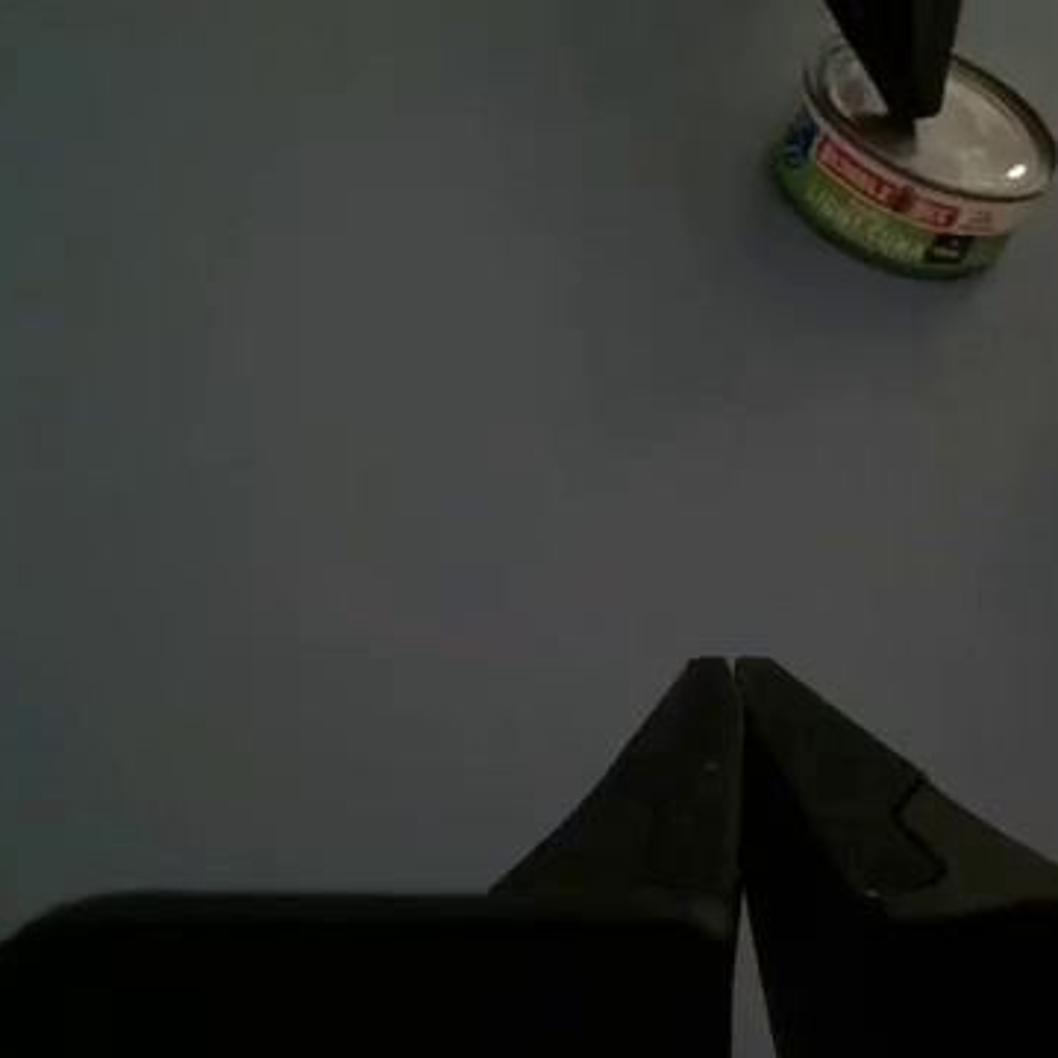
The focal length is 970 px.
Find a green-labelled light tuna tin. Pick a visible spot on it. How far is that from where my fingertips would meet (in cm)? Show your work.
Where the fingertips would meet: pixel (728, 700), depth ≈ 10.9 cm
Green-labelled light tuna tin: pixel (918, 192), depth ≈ 28.1 cm
Ahead = object depth - fingertip depth = 28.1 - 10.9 = 17.2 cm
Right of the fingertips ≈ 7.2 cm
Down from the fingertips ≈ -11.9 cm
Straight-line distance = sqrt(ahead^2 + right^2 + down^2) = sqrt(17.2^2 + 7.2^2 + (-11.9)^2) = 22.1 cm
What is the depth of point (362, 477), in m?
0.207
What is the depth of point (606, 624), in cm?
20.1
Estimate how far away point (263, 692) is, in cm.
17.4
